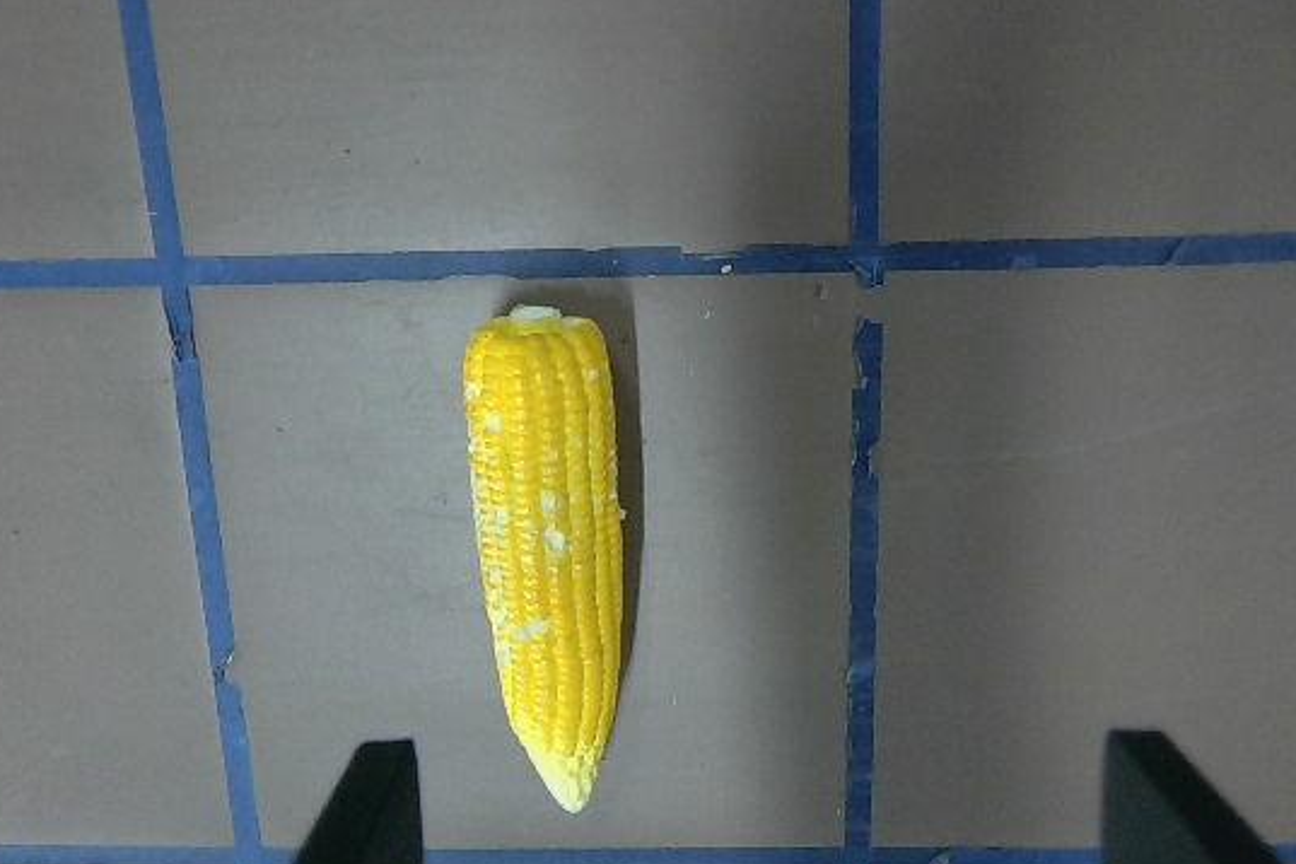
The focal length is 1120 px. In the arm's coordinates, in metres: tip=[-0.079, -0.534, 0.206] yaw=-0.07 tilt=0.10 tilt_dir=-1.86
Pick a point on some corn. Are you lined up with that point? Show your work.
Corn: pixel (539, 368)
Spot straight below the gripper: (720, 383)
Gap right in the picture ≈ -0.056 m
Gap up in the picture ≈ 0.016 m
Picture right, in the arm's axes = (cos(yaw), sin(yaw)) = (cos(-0.07), sin(-0.07)) = (0.998, -0.070)
Picture up, in the arm's axes = (-sin(yaw), cos(yaw)) = (0.070, 0.998)
Move = gap right × picture right + gap up × picture up = -0.056 × (0.998, -0.070) + 0.016 × (0.070, 0.998) = (-0.055, 0.020) m
Goal = tip + move = (-0.079, -0.534) + (-0.055, 0.020) = (-0.134, -0.514) m
Distance to move = √((-0.055)² + 0.020²) = 0.059 m
Lined up (within 0.02 m)? 0.059 ≥ 0.02, so no
